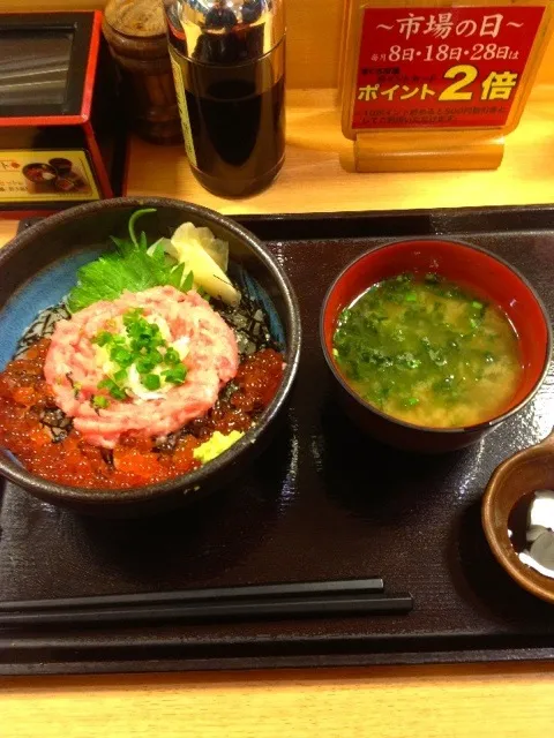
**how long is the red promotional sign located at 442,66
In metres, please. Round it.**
0.10 meters.

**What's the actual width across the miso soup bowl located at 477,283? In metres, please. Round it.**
0.11 meters.

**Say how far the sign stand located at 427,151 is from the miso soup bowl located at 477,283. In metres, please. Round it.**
0.13 meters.

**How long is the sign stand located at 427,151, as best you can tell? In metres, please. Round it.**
0.09 meters.

